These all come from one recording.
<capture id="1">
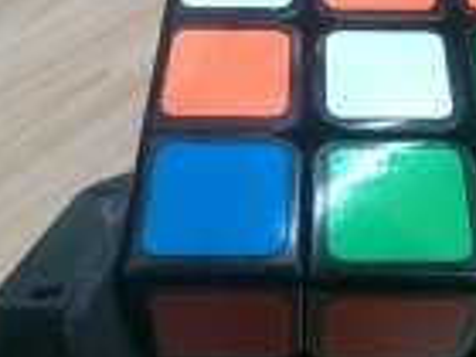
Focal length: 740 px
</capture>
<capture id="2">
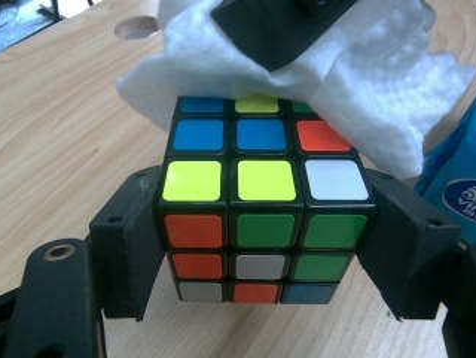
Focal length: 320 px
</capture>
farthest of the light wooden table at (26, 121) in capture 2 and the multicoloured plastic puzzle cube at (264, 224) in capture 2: light wooden table
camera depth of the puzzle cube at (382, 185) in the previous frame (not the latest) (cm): 6.9
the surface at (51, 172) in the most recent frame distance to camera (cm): 22.3
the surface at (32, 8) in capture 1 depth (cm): 31.4
